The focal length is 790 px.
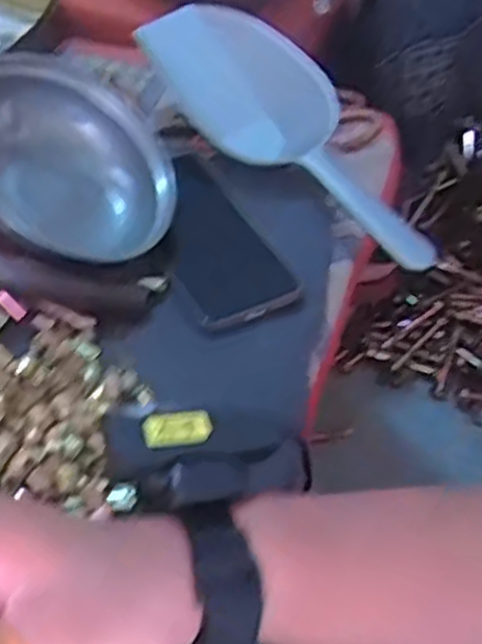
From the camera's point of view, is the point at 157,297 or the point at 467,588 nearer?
the point at 467,588

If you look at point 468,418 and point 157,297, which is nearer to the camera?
point 157,297

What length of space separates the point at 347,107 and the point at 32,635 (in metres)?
0.577

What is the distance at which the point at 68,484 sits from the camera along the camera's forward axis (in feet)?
1.320

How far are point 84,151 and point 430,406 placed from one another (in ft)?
2.317

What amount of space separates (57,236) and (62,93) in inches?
3.90

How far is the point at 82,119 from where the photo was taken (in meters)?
0.548

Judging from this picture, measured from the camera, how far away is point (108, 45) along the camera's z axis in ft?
2.514

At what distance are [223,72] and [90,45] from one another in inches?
7.77

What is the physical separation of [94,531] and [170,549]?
2.9cm

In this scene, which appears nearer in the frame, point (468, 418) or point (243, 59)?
point (243, 59)

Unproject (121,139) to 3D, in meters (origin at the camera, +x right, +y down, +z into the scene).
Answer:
(-0.084, -0.127, 0.554)

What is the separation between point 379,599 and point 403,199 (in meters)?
0.925

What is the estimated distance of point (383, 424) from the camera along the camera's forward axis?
1.067 metres

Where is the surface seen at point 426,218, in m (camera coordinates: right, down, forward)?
(0.274, -0.153, 1.197)

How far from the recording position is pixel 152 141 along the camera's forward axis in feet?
1.819

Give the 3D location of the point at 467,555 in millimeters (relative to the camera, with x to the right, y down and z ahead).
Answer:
(97, 100, 338)

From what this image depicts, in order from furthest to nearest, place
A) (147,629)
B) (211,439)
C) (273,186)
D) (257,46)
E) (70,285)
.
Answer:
1. (257,46)
2. (273,186)
3. (70,285)
4. (211,439)
5. (147,629)

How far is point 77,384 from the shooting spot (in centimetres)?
44.9

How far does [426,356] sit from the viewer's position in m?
1.140

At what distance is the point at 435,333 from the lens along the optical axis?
1.133 m

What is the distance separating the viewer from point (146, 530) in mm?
288

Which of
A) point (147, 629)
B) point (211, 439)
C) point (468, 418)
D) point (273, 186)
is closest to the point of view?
point (147, 629)
